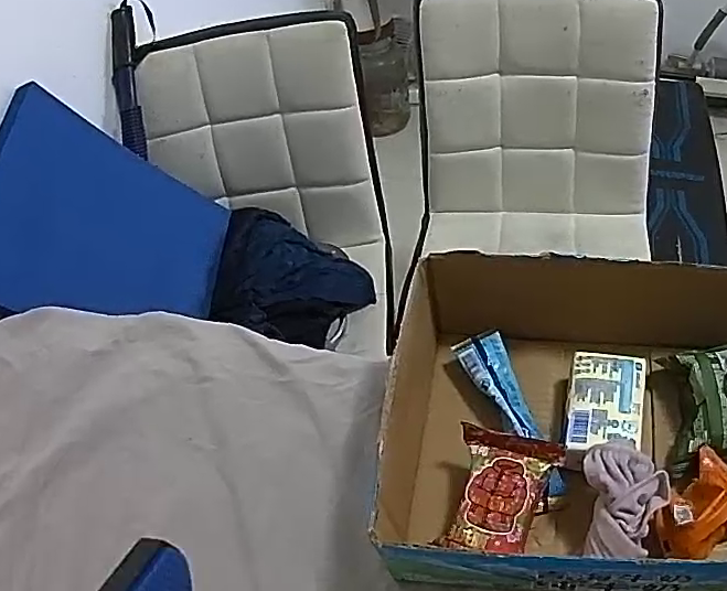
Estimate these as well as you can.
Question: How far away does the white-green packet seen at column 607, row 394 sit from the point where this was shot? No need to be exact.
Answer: About 20 inches

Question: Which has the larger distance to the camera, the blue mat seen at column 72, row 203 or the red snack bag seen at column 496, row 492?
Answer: The blue mat

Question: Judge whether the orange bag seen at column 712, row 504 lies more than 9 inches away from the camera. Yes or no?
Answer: Yes

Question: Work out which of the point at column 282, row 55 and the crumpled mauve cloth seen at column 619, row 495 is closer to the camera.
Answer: The crumpled mauve cloth seen at column 619, row 495

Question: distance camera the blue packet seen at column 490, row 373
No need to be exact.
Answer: About 22 inches

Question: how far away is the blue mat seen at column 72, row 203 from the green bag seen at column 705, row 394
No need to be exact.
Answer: About 30 inches

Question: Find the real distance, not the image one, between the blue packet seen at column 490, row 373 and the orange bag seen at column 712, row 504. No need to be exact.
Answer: About 8 inches

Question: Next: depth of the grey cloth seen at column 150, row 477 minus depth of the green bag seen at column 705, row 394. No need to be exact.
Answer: About 4 inches

